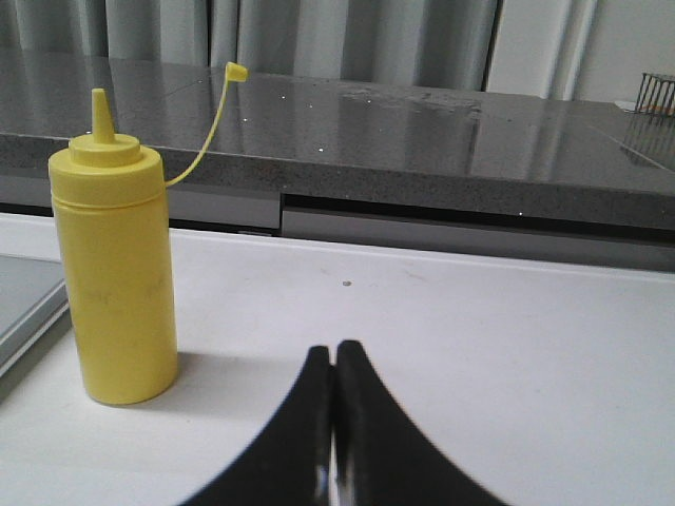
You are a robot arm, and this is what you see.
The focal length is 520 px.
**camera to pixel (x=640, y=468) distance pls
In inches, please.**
Roughly 13.2 in from the viewpoint.

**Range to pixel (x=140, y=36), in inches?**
That's 44.7 in.

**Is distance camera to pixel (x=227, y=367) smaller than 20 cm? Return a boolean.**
false

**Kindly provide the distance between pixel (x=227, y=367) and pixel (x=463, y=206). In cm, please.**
It comes to 30.7 cm.

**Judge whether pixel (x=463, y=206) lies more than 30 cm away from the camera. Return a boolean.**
true

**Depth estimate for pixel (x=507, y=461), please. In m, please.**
The camera is 0.333 m from pixel (x=507, y=461).

